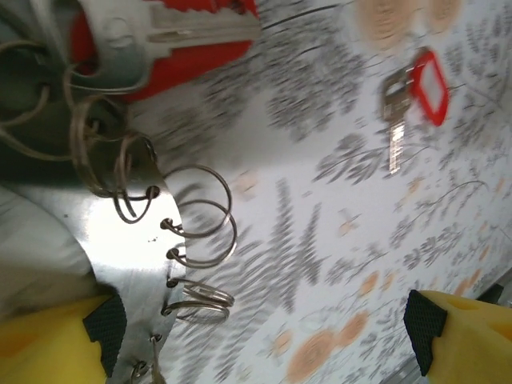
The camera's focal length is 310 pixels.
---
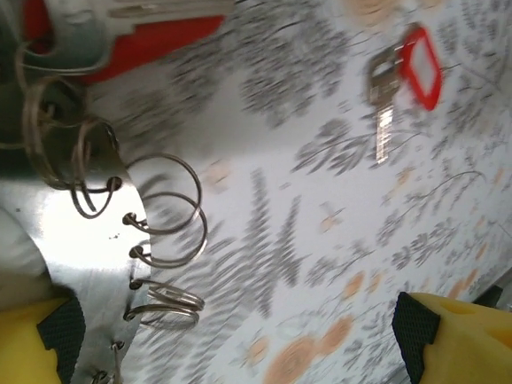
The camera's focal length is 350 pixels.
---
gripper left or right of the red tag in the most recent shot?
left
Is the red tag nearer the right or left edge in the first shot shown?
right
